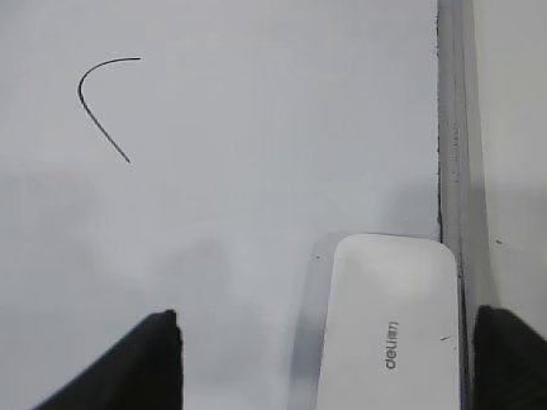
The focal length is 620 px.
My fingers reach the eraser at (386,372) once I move 29 mm right, 98 mm down and 117 mm forward.
